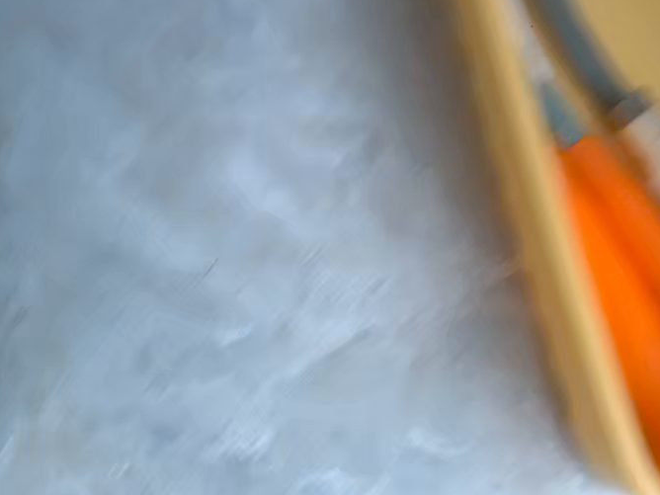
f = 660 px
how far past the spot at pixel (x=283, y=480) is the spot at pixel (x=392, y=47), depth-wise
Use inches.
1.7 inches
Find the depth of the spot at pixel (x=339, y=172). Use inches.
11.5 inches
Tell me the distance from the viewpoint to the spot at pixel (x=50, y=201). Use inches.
11.0 inches
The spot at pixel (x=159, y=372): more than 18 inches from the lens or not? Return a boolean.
false
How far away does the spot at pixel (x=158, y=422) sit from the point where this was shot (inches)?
10.4 inches
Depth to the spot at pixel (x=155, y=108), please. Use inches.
11.5 inches
